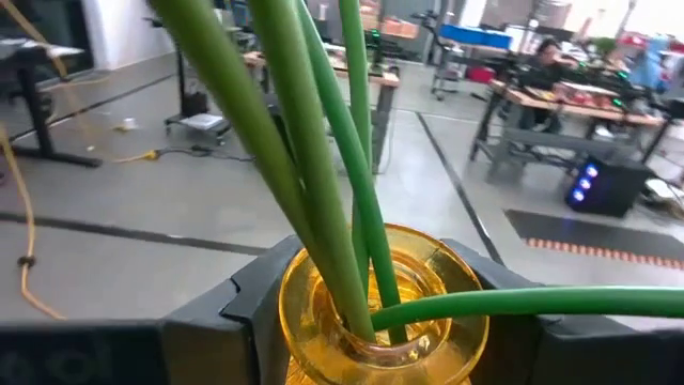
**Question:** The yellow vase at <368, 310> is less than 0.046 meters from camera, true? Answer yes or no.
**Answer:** no

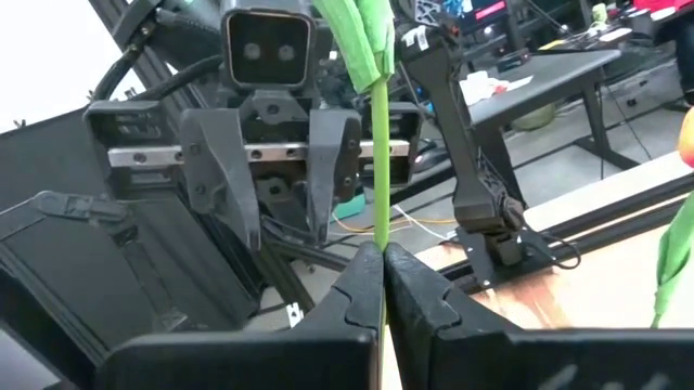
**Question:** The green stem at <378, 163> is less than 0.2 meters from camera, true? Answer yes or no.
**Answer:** yes

